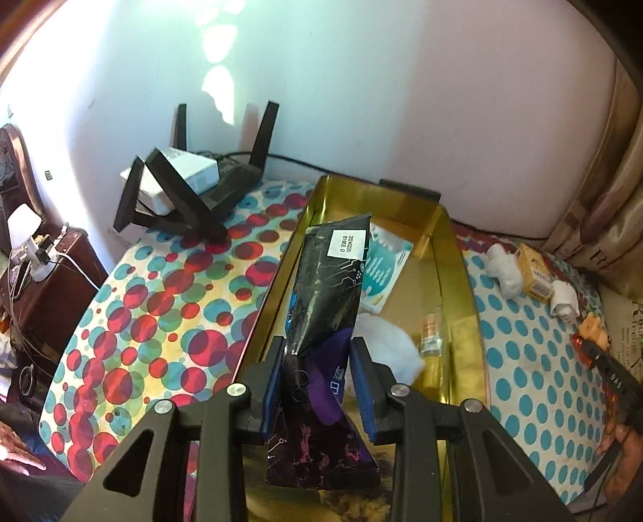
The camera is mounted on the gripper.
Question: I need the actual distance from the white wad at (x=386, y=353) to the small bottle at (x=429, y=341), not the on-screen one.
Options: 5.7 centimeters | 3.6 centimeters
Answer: 5.7 centimeters

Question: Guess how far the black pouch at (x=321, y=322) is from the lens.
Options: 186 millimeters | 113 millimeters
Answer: 113 millimeters

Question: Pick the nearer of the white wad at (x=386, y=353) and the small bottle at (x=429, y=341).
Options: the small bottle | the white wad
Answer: the white wad

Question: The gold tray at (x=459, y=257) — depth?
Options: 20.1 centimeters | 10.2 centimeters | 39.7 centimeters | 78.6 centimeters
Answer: 20.1 centimeters

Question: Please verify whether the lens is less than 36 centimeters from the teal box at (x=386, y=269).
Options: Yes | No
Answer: Yes

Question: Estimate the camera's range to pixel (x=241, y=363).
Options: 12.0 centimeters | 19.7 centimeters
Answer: 12.0 centimeters

